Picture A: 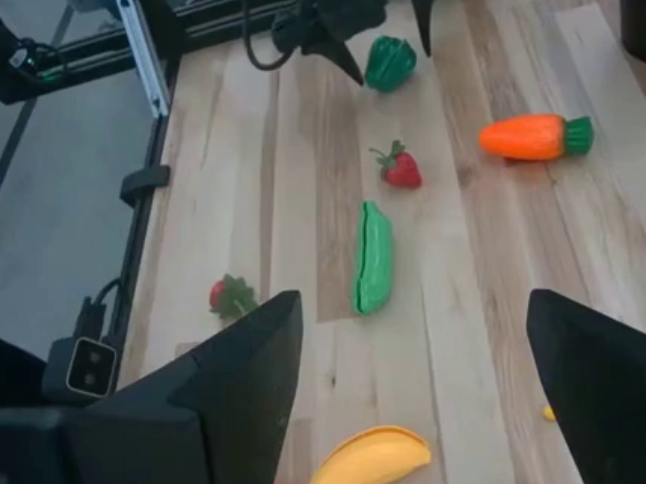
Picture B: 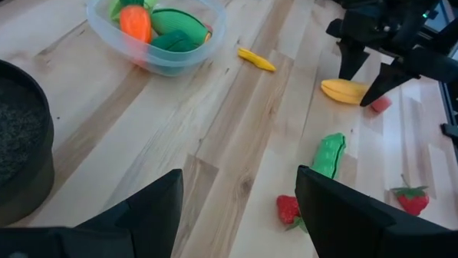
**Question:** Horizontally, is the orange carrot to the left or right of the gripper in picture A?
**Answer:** right

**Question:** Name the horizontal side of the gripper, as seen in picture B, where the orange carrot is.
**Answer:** left

